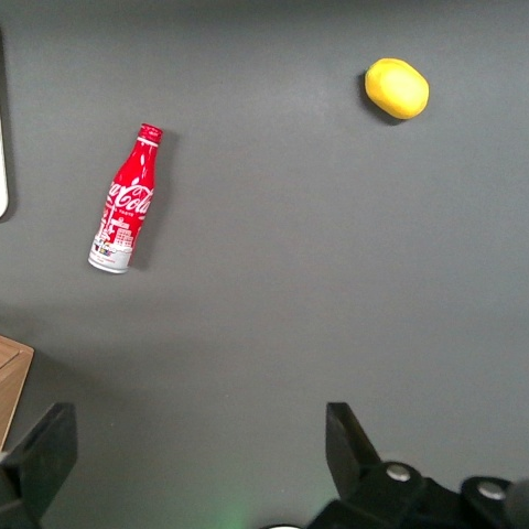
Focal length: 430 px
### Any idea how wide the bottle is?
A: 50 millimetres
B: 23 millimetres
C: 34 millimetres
A

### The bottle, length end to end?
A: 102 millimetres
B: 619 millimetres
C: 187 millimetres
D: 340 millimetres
C

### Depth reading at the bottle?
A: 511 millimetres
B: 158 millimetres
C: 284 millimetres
A

